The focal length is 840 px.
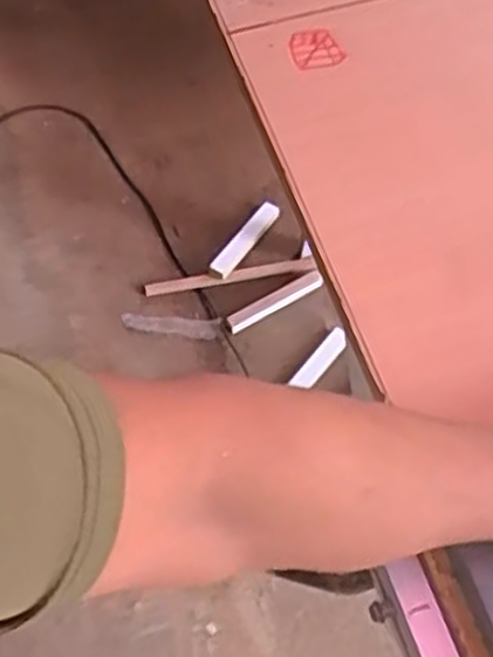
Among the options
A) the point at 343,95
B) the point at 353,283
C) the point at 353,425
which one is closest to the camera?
the point at 353,425

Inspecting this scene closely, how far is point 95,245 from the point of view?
1.517 metres

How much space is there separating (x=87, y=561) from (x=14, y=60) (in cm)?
156.1

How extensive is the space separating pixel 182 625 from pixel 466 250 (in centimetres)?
86.3

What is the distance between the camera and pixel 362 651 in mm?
1341

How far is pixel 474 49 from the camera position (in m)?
0.685

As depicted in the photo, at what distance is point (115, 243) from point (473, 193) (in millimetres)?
983

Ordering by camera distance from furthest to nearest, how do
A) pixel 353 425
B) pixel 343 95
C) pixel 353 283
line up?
1. pixel 343 95
2. pixel 353 283
3. pixel 353 425

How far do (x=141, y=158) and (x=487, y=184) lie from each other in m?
1.071

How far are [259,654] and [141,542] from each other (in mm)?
1107

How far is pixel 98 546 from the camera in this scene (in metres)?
0.269

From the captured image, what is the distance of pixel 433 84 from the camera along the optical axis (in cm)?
67.1

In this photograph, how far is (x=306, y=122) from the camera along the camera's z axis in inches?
25.65

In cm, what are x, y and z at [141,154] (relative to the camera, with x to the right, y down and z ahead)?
(-20.8, -34.7, 161.6)

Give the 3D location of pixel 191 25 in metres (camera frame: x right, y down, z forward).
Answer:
(-0.115, -0.642, 1.694)

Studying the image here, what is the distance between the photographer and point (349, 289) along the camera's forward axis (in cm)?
59.5

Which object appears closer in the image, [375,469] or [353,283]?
[375,469]

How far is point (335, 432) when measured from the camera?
33.9 centimetres

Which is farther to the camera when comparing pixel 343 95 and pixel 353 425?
pixel 343 95

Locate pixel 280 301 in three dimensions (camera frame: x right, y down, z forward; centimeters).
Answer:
(6.0, -5.4, 153.4)

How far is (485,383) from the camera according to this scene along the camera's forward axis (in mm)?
582

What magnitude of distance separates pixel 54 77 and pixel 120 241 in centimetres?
40.3
